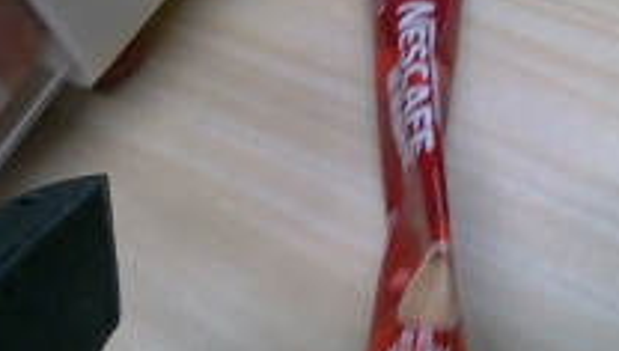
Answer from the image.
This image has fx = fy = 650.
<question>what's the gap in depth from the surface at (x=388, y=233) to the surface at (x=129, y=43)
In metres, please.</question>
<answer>0.030 m.</answer>
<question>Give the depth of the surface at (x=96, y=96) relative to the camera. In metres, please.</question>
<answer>0.153 m.</answer>
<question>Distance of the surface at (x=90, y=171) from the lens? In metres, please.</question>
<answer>0.145 m.</answer>
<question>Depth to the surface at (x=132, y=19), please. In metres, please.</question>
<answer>0.133 m.</answer>
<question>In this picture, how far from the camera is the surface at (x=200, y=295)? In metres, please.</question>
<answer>0.130 m.</answer>
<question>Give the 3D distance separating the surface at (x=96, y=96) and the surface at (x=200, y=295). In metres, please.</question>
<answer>0.055 m.</answer>
